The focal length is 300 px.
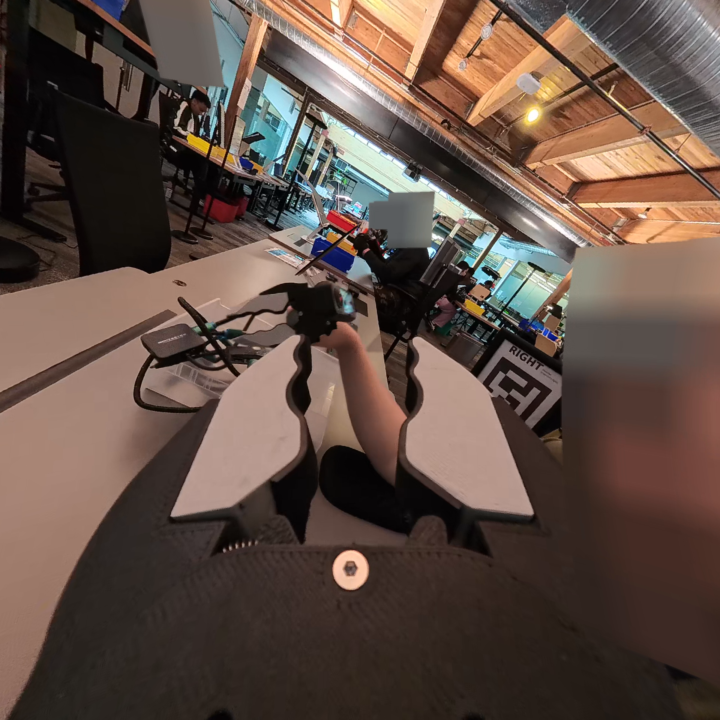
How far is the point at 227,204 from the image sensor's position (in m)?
4.081

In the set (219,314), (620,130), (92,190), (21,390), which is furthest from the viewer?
(620,130)

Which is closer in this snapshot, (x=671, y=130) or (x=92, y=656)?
(x=92, y=656)

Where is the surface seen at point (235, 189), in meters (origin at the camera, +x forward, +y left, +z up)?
(4.500, 1.858, 2.539)

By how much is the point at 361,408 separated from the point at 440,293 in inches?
70.91

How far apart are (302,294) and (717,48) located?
284.8 cm

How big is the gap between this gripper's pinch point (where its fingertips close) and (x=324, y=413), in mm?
524

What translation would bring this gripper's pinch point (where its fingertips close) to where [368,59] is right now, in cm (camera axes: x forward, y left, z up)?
(451.3, -12.5, 461.9)

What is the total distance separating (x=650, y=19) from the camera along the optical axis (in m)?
1.630

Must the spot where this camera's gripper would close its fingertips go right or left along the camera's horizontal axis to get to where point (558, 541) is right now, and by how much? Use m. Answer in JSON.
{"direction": "right", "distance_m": 0.038}

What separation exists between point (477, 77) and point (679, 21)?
11.809 ft

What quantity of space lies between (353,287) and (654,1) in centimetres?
214.3

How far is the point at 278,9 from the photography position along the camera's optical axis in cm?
442.1

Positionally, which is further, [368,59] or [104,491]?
[368,59]

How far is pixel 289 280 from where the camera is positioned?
1.392m

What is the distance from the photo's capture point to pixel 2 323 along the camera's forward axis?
1.418 ft

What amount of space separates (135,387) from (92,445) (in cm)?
8.1

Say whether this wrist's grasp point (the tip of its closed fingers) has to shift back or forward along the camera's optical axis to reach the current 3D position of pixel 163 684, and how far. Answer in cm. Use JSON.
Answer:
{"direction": "back", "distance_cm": 10.5}

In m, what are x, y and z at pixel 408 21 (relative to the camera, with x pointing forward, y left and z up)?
(4.082, -0.661, 4.568)

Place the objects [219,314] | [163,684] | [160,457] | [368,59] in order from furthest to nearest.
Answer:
[368,59], [219,314], [160,457], [163,684]

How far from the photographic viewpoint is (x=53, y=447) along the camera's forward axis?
13.30 inches

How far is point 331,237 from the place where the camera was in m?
2.563

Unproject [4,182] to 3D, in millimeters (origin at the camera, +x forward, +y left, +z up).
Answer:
(1746, 2056, 1028)

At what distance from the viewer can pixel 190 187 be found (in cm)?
441.4

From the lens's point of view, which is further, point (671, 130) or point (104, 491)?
point (671, 130)

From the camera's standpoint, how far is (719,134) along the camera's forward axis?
200.8cm
